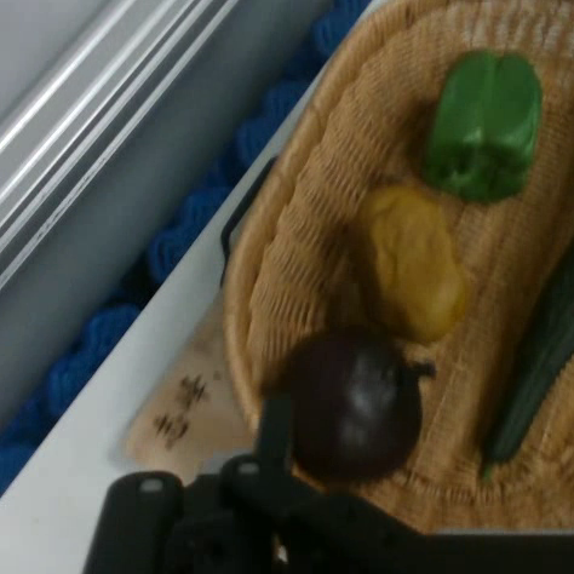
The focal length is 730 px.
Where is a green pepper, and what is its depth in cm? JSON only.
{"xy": [481, 143], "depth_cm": 42.2}
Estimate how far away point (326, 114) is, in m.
0.433
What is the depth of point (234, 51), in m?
0.756
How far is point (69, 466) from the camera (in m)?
0.417
